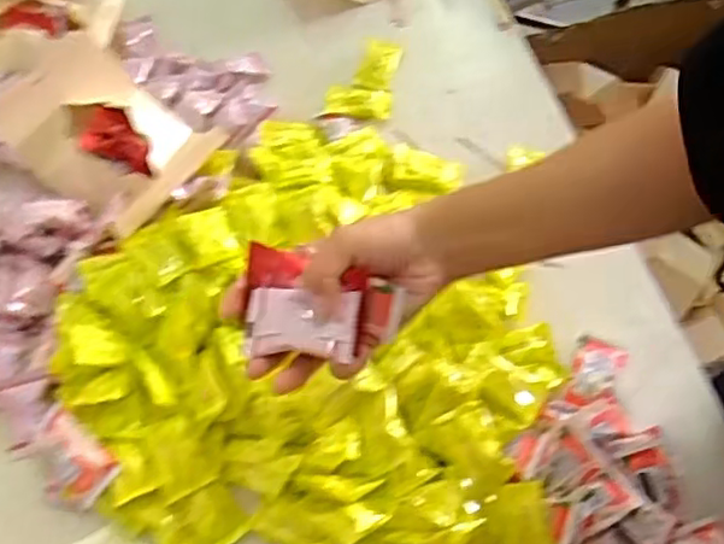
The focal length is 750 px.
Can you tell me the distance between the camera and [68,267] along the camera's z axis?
642 millimetres

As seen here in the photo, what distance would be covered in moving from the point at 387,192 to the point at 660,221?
303mm

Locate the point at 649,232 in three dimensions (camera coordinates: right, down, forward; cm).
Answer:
(17.2, -2.5, 44.0)

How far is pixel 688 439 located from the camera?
0.565 metres

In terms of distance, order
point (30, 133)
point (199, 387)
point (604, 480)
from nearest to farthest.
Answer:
point (604, 480) → point (199, 387) → point (30, 133)

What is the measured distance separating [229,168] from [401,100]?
186 mm

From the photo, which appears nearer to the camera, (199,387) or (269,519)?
(269,519)

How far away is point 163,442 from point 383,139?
1.104 feet

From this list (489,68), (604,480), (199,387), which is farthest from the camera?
(489,68)

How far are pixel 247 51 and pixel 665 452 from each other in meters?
0.566

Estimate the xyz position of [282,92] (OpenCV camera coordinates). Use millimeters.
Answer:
(-84, -195, 805)

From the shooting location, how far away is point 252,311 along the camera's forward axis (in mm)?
448

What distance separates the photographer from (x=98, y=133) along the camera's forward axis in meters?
0.681

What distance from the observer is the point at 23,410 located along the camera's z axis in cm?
59.3

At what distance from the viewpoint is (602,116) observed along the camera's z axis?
4.097ft

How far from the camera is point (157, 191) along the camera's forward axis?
2.193 feet

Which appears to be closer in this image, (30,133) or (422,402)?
(422,402)

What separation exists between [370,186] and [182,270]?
0.612ft

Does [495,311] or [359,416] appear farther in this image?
[495,311]

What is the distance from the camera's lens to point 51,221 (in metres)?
0.641

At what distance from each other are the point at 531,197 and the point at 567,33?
0.883m

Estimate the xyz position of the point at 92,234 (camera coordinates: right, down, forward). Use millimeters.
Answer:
(-234, -34, 665)

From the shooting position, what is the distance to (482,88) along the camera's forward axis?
0.767 metres
